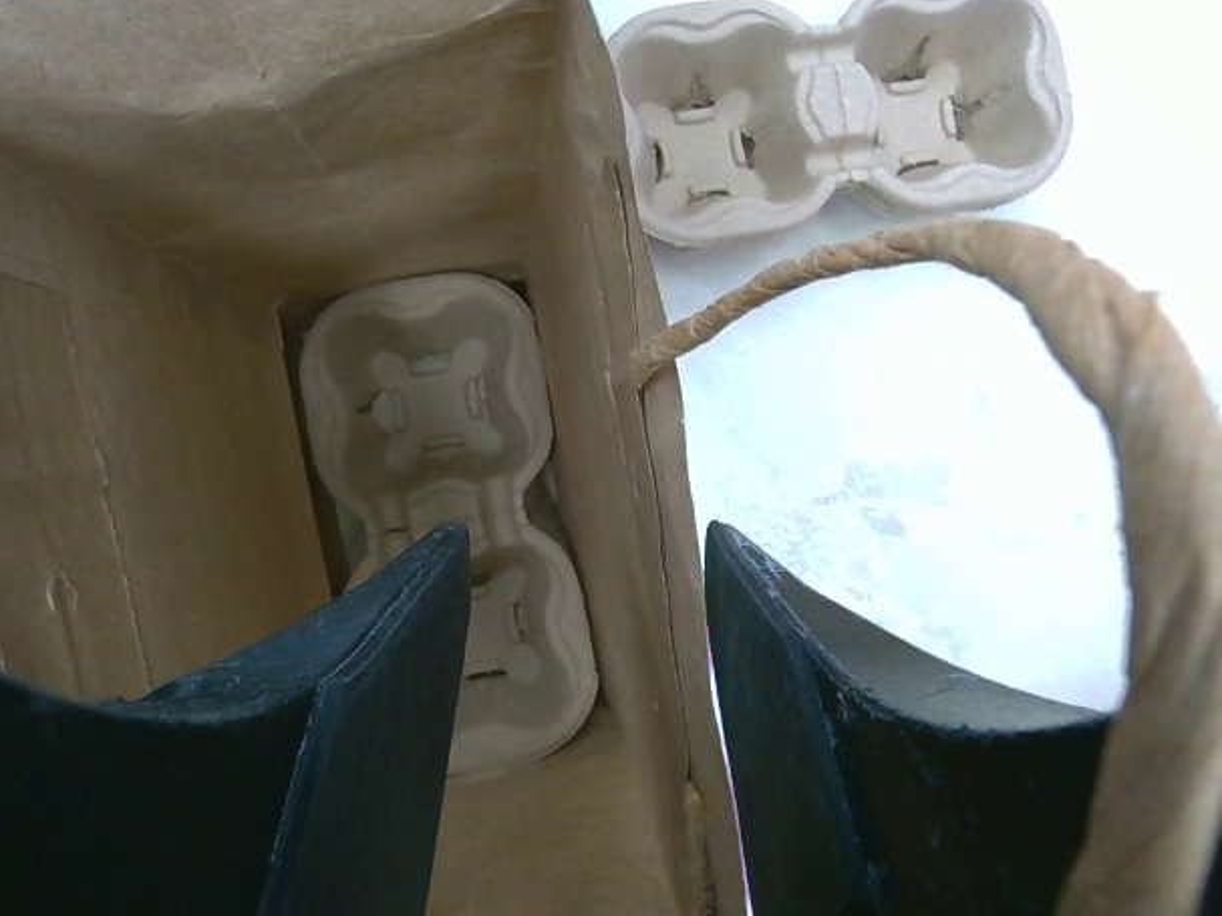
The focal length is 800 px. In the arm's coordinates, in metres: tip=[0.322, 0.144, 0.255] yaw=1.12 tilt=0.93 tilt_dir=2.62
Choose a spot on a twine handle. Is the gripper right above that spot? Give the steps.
Twine handle: pixel (1144, 864)
Going straight down, the gripper lands at: (544, 506)
Gap right in the image ~ 0.016 m
Gap up in the image ~ -0.007 m
Image right, in the arm's axes = (cos(yaw), sin(yaw)) = (cos(1.12), sin(1.12)) = (0.436, 0.900)
Image up, in the arm's axes = (-sin(yaw), cos(yaw)) = (-0.900, 0.436)
Move = gap right * image right + gap up * image up = 0.016 * (0.436, 0.900) + (-0.007) * (-0.900, 0.436) = (0.013, 0.011) m
New position = tip + move = (0.322, 0.144) + (0.013, 0.011) = (0.335, 0.155) m
Distance to move = sqrt(0.013**2 + 0.011**2) = 0.017 m
Lined up (within 0.02 m)? 0.017 < 0.02, so yes
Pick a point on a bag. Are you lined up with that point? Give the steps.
Bag: pixel (196, 149)
Going straight down, the gripper lands at: (544, 506)
Gap right in the image ~ -0.095 m
Gap up in the image ~ 0.095 m
Image right, in the arm's axes = (cos(yaw), sin(yaw)) = (cos(1.12), sin(1.12)) = (0.436, 0.900)
Image up, in the arm's axes = (-sin(yaw), cos(yaw)) = (-0.900, 0.436)
Move = gap right * image right + gap up * image up = -0.095 * (0.436, 0.900) + 0.095 * (-0.900, 0.436) = (-0.127, -0.044) m
New position = tip + move = (0.322, 0.144) + (-0.127, -0.044) = (0.195, 0.100) m
Distance to move = sqrt((-0.127)**2 + (-0.044)**2) = 0.134 m
Lined up (within 0.02 m)? 0.134 >= 0.02, so no
